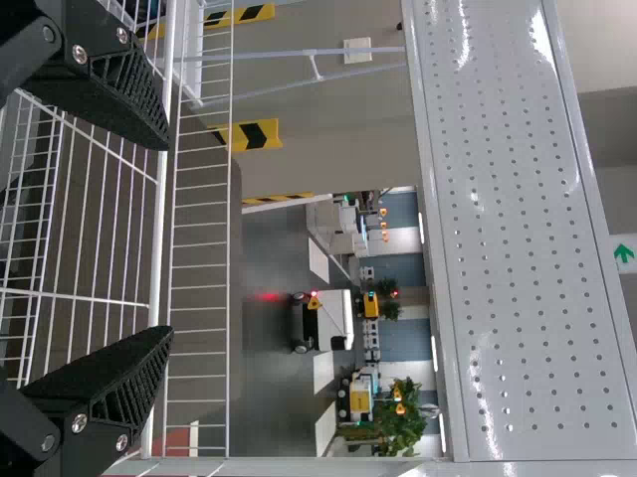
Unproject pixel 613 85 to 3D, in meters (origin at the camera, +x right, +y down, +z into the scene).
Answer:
(1.099, -0.571, 1.470)

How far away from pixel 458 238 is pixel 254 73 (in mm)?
1596

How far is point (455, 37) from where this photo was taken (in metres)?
0.509

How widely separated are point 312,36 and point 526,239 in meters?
1.642

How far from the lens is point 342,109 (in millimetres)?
1650

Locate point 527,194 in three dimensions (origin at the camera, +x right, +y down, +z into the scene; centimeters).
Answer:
(23.5, -4.8, 45.0)

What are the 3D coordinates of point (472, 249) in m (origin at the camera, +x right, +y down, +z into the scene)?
(0.169, 0.016, 0.443)

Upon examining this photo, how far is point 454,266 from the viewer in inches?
17.32

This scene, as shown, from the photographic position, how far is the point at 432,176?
468mm

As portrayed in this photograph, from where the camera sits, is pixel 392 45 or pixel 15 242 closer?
pixel 15 242

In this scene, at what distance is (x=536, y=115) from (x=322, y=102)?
1304 mm

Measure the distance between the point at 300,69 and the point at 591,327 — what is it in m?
1.617

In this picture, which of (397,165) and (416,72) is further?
(397,165)

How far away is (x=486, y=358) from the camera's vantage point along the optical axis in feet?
1.355

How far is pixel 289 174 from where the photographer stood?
207.8 cm

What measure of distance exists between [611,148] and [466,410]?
6.870 feet

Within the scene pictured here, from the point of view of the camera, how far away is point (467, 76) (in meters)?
0.494

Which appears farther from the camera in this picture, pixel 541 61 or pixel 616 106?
pixel 616 106

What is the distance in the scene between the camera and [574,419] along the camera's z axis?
389 millimetres

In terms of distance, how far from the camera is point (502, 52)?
49.5cm

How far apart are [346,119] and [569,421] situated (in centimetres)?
142.6
